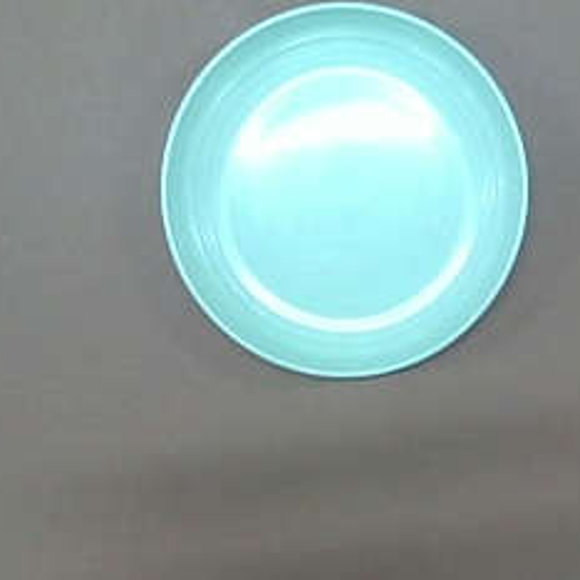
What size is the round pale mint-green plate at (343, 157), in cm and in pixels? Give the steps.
Actual span: about 19.7 cm
Edge pixels: (344, 3), (344, 375)
Span in the image = 375 - 3 = 372 px
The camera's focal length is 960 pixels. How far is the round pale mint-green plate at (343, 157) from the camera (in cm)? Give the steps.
Depth = focal length * actual span / span in the image = 960 * 19.7 / 372 = 50.8 cm
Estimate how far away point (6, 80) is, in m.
0.529
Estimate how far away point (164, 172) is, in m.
0.515
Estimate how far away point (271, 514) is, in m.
0.574
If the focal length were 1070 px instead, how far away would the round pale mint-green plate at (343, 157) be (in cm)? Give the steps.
Depth = focal length * actual span / span in the image = 1070 * 19.7 / 372 = 56.7 cm
